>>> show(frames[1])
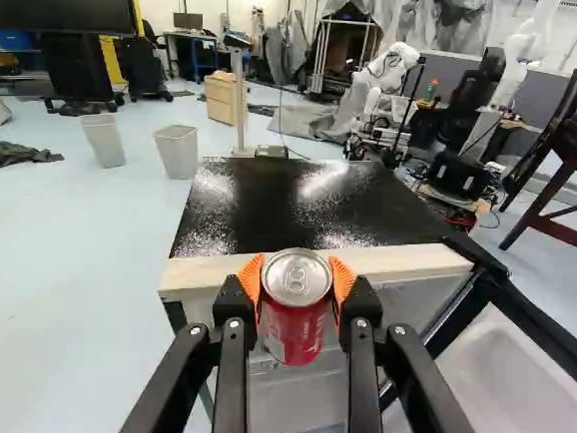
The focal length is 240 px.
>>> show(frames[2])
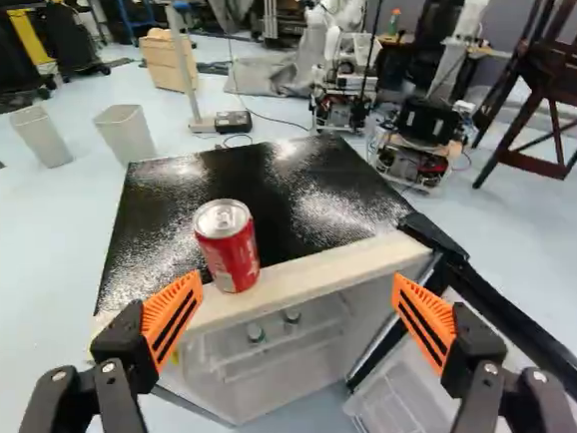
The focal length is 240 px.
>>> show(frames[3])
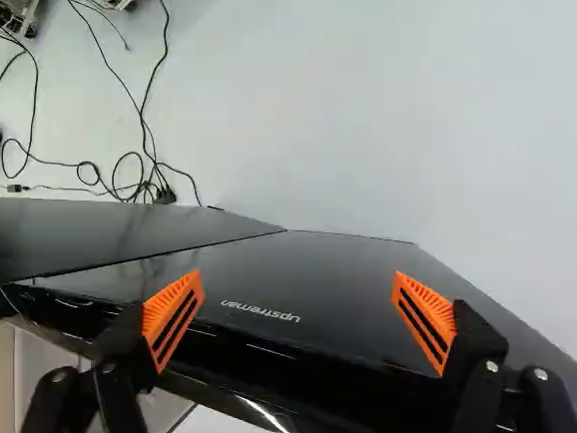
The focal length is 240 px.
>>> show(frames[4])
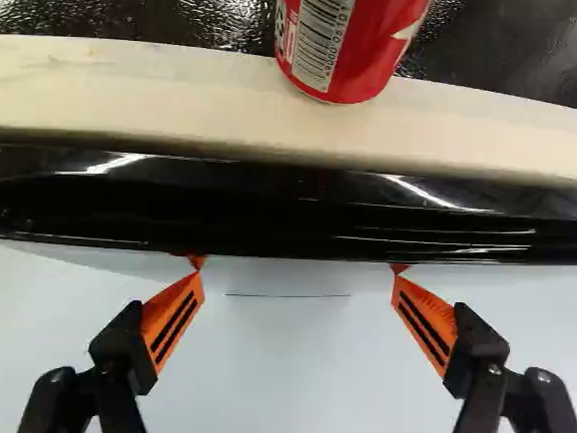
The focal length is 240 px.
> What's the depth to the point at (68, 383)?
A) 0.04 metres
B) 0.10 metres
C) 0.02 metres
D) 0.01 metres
B)
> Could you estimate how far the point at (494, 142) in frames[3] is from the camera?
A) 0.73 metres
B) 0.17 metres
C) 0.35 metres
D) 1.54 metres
A)
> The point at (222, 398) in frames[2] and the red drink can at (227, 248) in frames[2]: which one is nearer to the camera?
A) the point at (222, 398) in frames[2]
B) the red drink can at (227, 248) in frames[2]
B)
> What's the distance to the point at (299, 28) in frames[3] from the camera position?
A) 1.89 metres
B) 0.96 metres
B)
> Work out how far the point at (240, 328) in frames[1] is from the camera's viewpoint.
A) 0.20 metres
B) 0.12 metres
B)
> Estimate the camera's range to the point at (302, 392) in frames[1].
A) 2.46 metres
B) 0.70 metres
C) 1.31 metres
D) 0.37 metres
B)
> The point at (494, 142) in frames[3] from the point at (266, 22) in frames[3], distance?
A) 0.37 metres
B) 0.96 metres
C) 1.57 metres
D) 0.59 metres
B)
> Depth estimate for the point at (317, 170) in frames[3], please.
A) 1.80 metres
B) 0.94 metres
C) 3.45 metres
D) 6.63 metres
B)
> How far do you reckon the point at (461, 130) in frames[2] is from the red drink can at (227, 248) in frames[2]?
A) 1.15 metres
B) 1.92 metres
B)
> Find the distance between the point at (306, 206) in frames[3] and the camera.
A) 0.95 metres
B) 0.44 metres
A)
